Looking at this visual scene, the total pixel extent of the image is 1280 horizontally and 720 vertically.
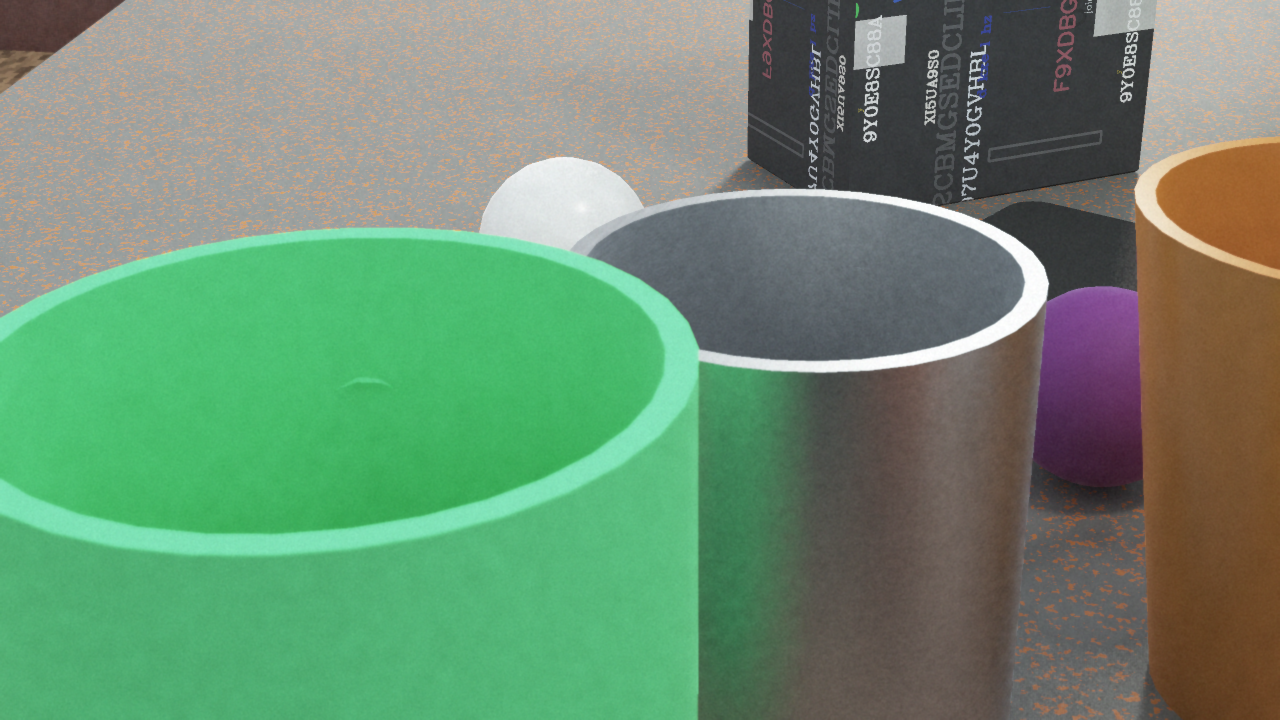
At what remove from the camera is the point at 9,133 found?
0.58m

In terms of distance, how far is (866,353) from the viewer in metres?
0.29

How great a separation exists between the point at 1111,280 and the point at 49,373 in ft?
1.01

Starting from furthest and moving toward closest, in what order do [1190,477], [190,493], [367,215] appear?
[367,215]
[1190,477]
[190,493]

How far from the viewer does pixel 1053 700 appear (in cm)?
29.2

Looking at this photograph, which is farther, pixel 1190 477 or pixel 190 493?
pixel 1190 477

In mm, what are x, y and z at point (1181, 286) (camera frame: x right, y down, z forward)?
(76, -10, 253)

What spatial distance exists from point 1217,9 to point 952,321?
0.48 meters

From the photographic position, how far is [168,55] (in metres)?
0.66

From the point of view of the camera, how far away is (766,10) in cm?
51.4

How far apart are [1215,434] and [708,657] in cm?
8.0

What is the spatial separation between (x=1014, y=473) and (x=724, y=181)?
291 millimetres

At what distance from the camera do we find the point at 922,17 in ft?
1.57

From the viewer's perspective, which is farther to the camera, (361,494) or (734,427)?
(734,427)

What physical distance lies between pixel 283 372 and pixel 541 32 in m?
0.51

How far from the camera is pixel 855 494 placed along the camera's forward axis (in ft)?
0.75

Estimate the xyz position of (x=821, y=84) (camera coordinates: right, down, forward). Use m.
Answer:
(0.050, -0.075, 0.493)

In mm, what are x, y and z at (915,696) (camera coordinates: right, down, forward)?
(37, 46, 245)

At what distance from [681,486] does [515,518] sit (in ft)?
0.07

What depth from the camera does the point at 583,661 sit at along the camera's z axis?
5.78 inches

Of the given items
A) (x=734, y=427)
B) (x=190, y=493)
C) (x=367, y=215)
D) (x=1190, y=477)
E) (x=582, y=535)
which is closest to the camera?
(x=582, y=535)

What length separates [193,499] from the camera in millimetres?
195
